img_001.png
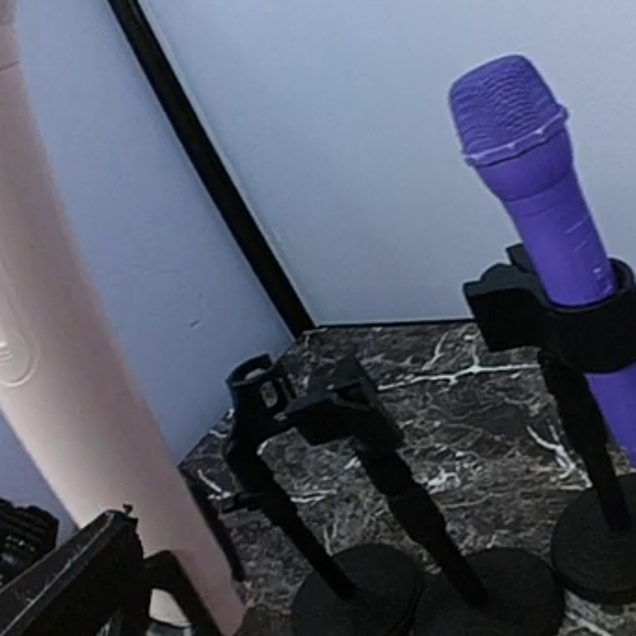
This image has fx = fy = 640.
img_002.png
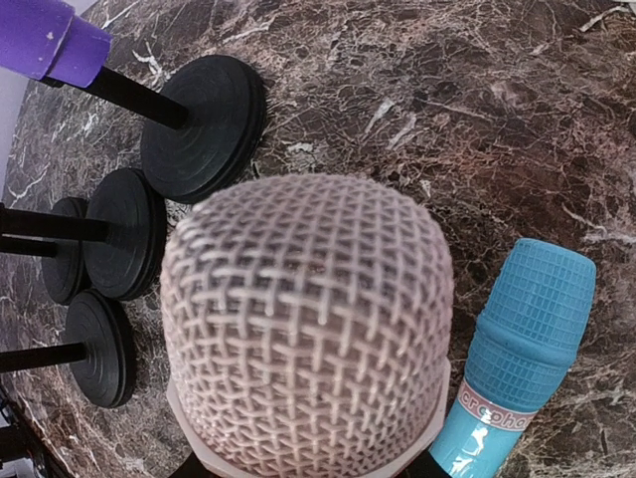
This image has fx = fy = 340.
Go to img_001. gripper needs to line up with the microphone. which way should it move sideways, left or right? right
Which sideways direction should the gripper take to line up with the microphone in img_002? right
